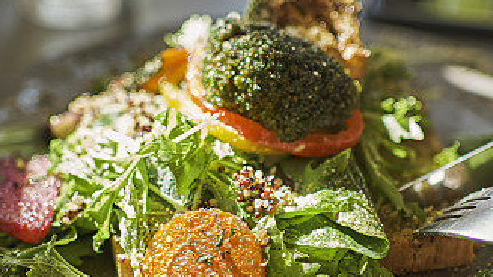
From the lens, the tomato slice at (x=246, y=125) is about 0.508 m away.
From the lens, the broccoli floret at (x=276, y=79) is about 0.501 m away.
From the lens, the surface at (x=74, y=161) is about 0.519 m away.
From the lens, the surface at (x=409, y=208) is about 0.506 m away.
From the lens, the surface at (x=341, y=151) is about 0.511 m away.
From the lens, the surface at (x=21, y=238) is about 0.495 m away.
